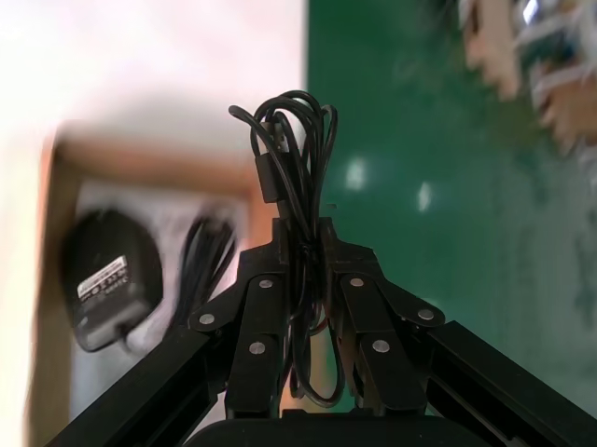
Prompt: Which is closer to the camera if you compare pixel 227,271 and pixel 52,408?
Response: pixel 52,408

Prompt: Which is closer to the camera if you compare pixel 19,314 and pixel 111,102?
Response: pixel 19,314

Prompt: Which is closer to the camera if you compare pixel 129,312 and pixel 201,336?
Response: pixel 201,336

